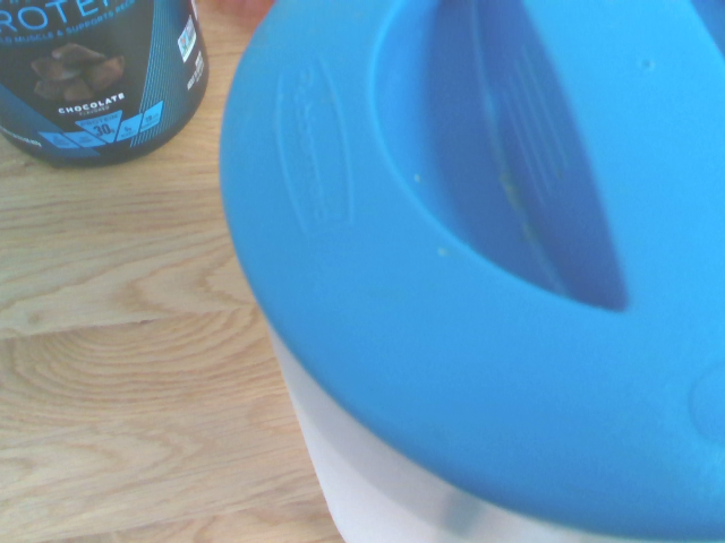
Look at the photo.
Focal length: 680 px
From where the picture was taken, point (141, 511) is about 0.297 metres away.
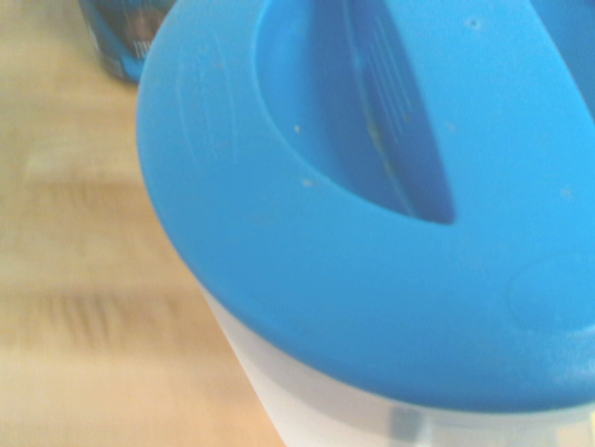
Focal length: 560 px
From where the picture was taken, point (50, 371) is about 0.390 metres away.
